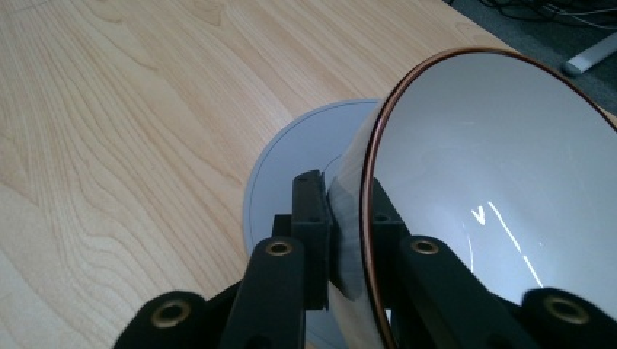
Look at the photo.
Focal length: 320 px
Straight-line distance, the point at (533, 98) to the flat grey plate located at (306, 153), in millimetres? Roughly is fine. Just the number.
115
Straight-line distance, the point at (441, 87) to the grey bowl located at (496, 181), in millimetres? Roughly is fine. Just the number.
63
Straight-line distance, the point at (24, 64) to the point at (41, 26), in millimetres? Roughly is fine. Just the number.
41
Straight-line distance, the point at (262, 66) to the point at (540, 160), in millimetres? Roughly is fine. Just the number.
181
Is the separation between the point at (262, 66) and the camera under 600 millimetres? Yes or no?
Yes.
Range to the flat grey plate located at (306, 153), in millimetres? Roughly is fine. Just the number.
193
